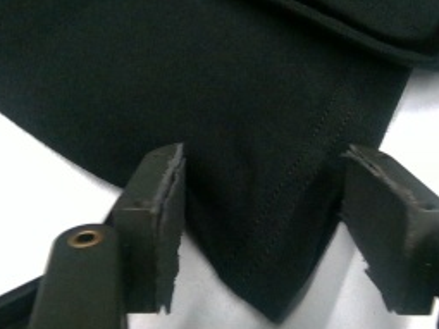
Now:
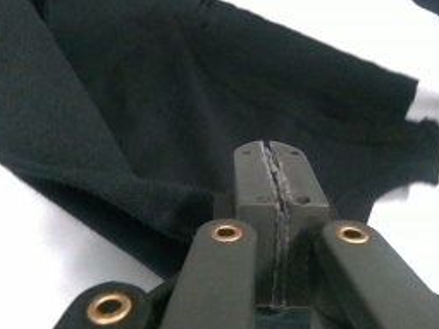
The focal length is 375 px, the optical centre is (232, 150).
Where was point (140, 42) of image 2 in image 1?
out of view
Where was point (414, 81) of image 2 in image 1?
out of view
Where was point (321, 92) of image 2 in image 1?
out of view
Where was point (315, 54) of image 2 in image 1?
out of view
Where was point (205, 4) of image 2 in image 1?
out of view
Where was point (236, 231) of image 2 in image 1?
on the gripper
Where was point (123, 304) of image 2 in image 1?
on the gripper
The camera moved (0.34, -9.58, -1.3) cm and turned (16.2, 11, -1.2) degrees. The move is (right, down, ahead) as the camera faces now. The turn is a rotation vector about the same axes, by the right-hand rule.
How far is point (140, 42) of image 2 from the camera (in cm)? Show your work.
Match in image 1: out of view, so can't triangulate
Depth by eye ≈ 29.5 cm
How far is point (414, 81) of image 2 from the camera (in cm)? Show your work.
Match in image 1: out of view, so can't triangulate
Depth by eye ≈ 32.8 cm
